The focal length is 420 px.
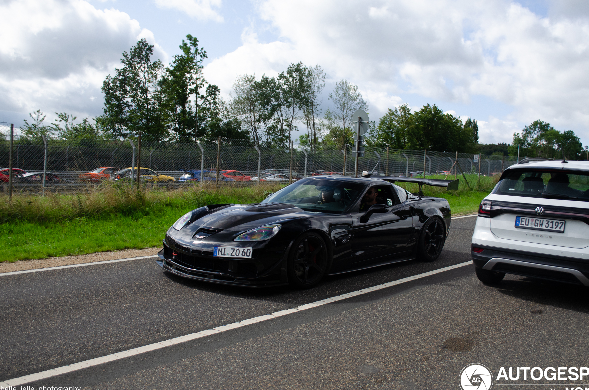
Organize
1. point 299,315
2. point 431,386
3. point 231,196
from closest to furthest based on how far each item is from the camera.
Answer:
1. point 431,386
2. point 299,315
3. point 231,196

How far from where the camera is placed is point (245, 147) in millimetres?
14733

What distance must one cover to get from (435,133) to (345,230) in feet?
219

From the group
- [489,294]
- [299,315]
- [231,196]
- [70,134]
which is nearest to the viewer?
[299,315]

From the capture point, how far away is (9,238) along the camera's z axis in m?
7.09

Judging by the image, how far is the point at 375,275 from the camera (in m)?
5.57

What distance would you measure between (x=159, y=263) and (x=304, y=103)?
169ft

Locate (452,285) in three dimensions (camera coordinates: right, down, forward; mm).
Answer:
(1968, 1121, 5199)

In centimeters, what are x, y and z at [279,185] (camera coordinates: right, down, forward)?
(-48, -32, 1396)

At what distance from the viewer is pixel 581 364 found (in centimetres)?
311

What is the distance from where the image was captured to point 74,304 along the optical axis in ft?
13.3

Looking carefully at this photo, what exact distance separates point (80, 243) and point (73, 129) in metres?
32.8

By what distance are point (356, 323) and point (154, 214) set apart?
7163 millimetres

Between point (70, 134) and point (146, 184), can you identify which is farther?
point (70, 134)

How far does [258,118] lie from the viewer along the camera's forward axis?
54.8 m

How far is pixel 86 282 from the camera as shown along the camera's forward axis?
15.8 ft

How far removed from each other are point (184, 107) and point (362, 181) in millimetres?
44405

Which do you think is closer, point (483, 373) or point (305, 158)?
point (483, 373)

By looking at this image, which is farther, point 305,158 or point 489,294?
point 305,158

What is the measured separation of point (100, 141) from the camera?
1185cm

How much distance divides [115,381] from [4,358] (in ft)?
3.04

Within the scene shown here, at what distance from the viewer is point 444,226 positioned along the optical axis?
6893 millimetres

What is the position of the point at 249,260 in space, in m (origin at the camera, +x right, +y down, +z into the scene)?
(-0.46, 0.67, 4.31)
